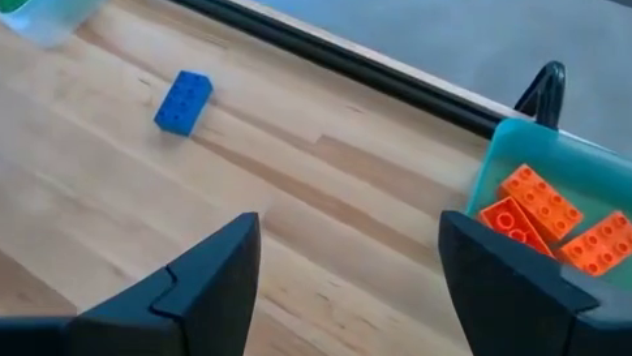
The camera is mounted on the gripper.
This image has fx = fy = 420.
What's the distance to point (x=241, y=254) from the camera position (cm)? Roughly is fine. Maybe 9 centimetres.
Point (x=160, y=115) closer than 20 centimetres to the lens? no
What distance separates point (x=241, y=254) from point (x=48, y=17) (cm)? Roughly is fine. Just about 51 centimetres.
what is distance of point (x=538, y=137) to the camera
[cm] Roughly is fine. The depth is 35 centimetres.
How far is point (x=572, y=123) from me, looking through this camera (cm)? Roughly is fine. Estimated at 135 centimetres.
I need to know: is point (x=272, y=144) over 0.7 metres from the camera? no
